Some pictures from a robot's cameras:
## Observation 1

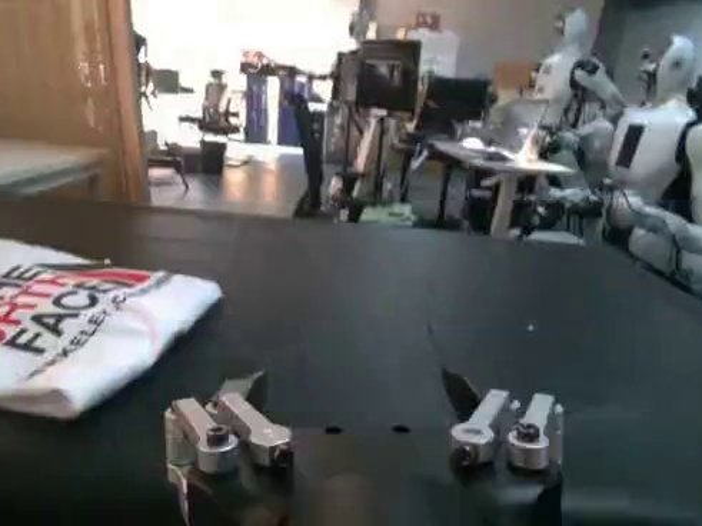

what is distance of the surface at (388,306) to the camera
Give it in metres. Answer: 0.523
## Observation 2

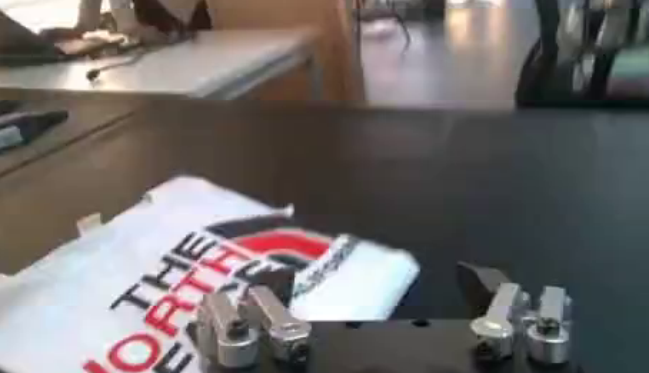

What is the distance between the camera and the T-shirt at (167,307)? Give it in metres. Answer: 0.324
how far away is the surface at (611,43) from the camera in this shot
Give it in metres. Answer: 1.299
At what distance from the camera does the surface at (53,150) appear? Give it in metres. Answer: 0.701
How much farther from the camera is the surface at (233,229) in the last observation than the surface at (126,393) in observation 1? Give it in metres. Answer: 0.065
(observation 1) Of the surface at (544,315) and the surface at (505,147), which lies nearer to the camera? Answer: surface at (544,315)
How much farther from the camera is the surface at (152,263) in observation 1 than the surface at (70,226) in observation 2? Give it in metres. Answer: 0.083
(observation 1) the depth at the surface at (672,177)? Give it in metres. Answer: 1.804
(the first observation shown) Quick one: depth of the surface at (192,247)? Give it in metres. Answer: 0.655
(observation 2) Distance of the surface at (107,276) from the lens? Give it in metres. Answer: 0.368
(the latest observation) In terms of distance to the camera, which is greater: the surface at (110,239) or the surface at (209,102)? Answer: surface at (209,102)
